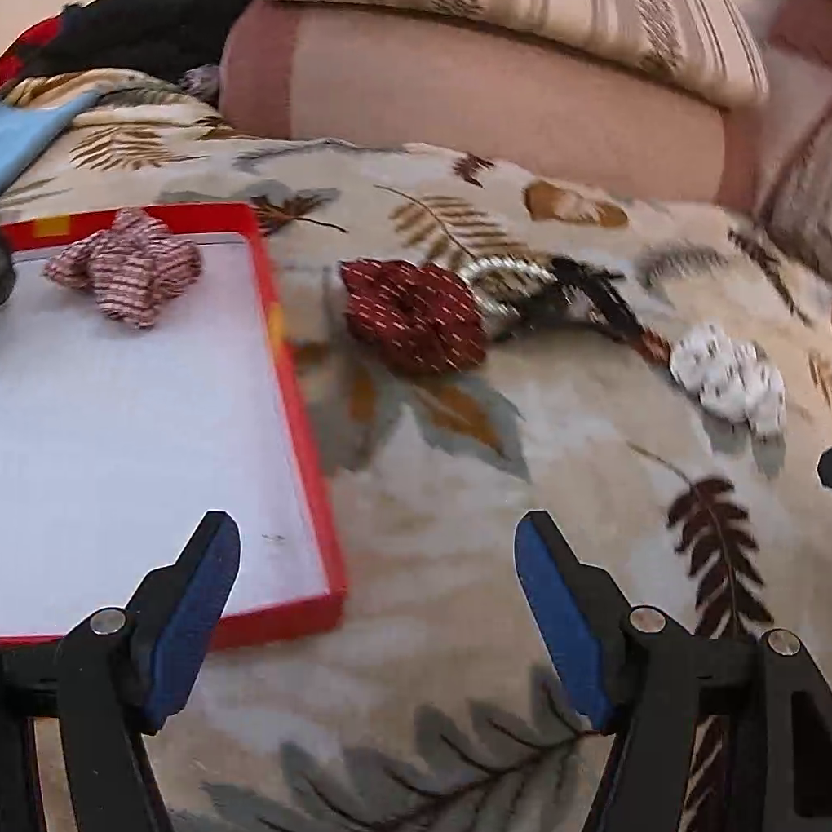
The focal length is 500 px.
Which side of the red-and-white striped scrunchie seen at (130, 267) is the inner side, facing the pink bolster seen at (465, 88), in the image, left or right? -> Right.
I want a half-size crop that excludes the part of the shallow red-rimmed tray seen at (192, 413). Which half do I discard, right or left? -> Left.
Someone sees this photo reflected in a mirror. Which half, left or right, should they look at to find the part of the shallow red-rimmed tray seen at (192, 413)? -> Right.
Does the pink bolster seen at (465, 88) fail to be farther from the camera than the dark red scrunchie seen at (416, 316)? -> No.
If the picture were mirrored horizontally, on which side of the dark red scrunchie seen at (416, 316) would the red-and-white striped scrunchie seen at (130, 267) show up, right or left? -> Right.
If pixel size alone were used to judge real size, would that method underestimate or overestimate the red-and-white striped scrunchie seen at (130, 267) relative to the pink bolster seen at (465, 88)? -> Overestimate.
